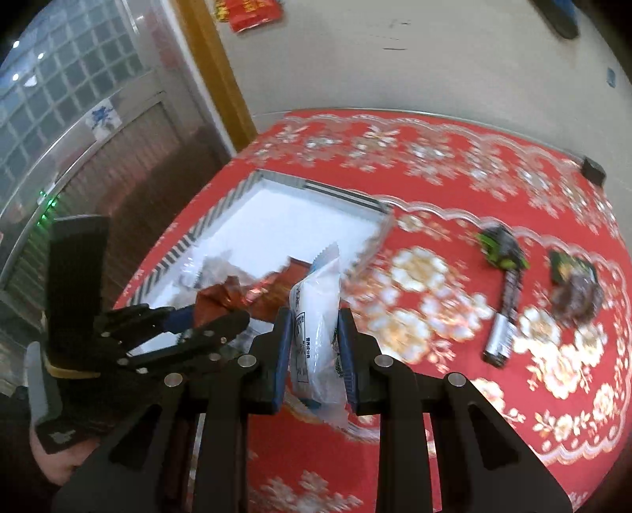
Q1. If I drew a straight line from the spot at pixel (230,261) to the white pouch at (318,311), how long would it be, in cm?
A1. 22.9 centimetres

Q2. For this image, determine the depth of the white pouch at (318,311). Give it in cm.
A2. 10.3 centimetres

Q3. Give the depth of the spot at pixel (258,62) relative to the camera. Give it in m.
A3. 0.498 metres

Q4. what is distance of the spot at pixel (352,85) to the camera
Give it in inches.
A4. 18.7 inches

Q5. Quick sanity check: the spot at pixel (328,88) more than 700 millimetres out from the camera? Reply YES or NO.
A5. NO

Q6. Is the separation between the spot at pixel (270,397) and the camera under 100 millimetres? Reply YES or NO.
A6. YES

